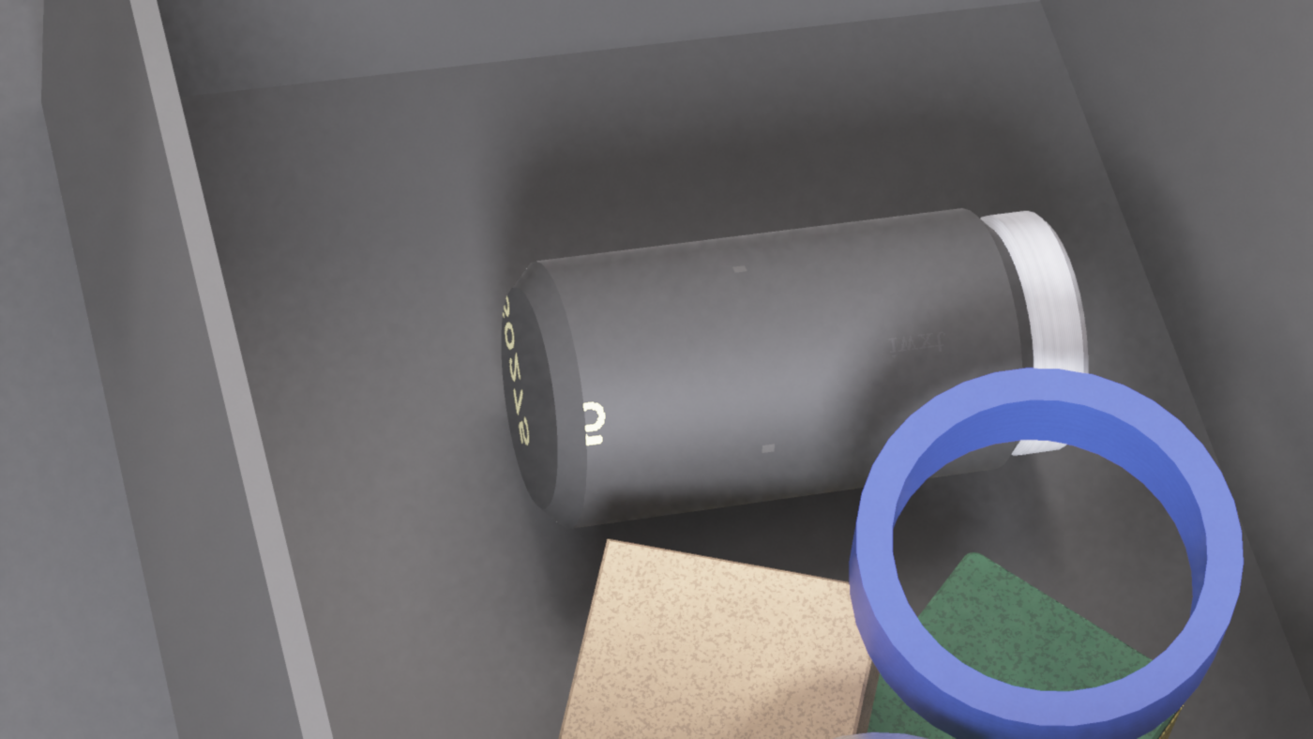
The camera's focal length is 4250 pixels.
1. Depth estimate for pixel (1277, 201), please. Answer in a sentence.
The distance between the camera and pixel (1277, 201) comes out to 43.2 in.
2. Depth to pixel (1146, 688), please. Answer in a sentence.
From the viewpoint of this photo, pixel (1146, 688) is 39.5 in away.
3. Compute the depth of the jar at (770, 357) in camera coordinates. Answer in a sentence.
In this image, the depth of the jar at (770, 357) is roughly 42.5 in.
4. Please tell me the depth of pixel (87, 263) as seen from the camera. Answer in a sentence.
Pixel (87, 263) appears at a camera distance of 44.4 in.
